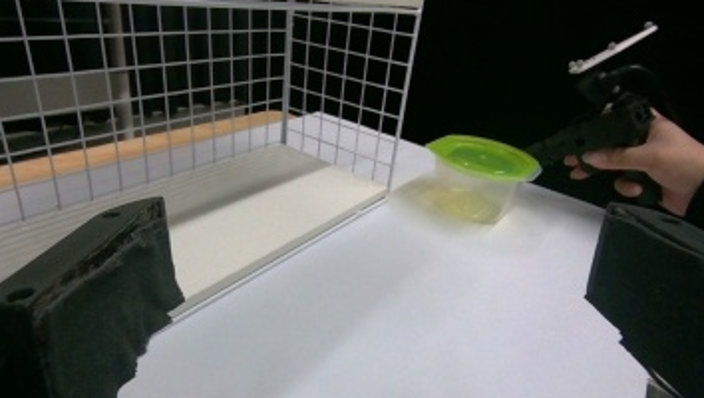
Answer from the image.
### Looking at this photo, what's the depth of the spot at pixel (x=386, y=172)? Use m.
0.522 metres

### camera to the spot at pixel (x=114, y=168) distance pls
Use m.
0.432 metres

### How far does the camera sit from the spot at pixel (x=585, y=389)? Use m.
0.268 metres

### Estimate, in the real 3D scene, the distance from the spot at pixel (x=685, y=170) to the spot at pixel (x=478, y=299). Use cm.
24.9 centimetres

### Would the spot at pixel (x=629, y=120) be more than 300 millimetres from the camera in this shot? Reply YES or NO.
YES

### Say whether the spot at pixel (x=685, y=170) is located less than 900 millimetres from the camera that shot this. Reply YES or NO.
YES

